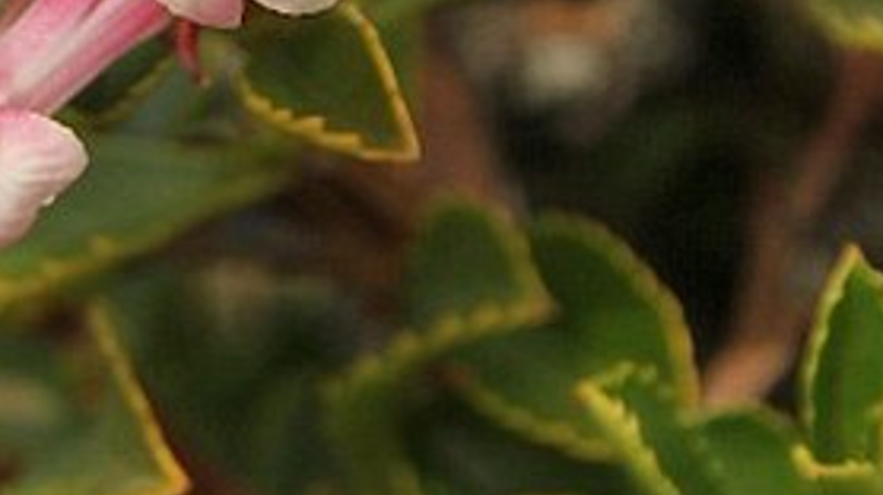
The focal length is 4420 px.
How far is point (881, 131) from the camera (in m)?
0.260
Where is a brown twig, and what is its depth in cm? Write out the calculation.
Location: (789, 233)
Edge pixels: (725, 401), (868, 55)
Size in pixels = √((868 − 725)² + (401 − 55)²) = 374 px
Real size ≈ 2.1 cm
Depth = focal length × real size ÷ size in pixels = 4420 × 2.1 ÷ 374 = 24.8 cm
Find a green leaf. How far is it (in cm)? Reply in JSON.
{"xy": [61, 255], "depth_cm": 21.6}
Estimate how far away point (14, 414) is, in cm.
24.6
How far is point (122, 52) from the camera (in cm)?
20.2
